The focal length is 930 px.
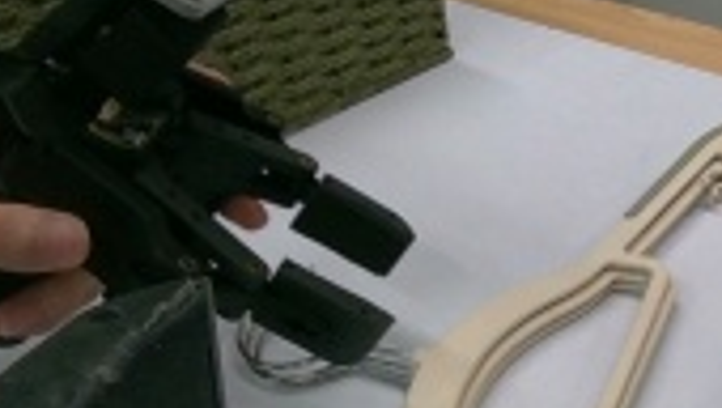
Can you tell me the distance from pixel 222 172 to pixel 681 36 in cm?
38.1

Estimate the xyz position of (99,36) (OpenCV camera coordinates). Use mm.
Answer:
(-73, -48, 293)

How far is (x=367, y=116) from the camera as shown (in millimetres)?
528

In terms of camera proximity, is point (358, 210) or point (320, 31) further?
point (320, 31)

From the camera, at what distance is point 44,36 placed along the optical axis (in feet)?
1.002

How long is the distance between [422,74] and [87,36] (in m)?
0.290

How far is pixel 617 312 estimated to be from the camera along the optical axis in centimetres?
34.8

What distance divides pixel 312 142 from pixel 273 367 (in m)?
0.179

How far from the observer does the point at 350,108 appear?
54.1 cm

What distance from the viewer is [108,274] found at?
0.316 meters

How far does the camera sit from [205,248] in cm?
31.2

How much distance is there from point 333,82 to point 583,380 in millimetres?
260

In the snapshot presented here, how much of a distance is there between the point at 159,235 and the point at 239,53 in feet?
0.657

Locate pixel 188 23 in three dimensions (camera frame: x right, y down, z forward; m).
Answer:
(-0.048, -0.053, 0.292)

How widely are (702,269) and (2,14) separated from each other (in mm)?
308

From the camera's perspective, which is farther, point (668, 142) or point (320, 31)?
point (320, 31)

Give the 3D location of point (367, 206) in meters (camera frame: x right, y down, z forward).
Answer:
(0.004, 0.001, 0.344)

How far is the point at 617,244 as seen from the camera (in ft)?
1.223

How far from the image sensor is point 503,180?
1.457 ft

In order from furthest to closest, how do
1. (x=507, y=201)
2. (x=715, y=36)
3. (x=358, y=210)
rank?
(x=715, y=36), (x=507, y=201), (x=358, y=210)

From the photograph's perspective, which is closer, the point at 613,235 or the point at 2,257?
the point at 2,257

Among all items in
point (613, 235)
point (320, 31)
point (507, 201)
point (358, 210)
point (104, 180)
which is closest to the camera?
point (104, 180)

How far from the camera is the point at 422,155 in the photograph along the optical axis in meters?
0.480
